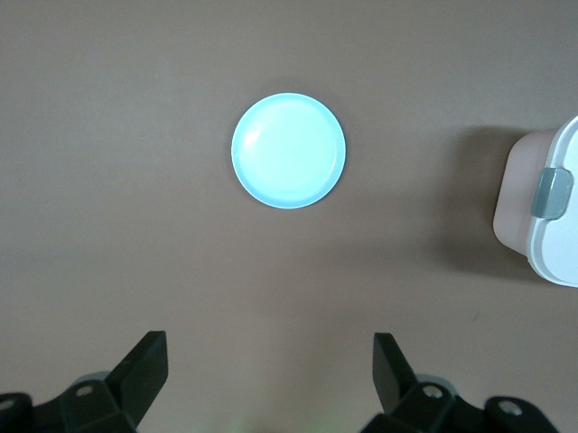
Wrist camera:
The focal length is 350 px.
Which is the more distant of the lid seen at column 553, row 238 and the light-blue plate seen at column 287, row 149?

Farther: the light-blue plate

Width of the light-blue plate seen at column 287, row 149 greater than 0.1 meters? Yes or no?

yes

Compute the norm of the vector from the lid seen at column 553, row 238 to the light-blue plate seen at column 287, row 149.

39.8 centimeters

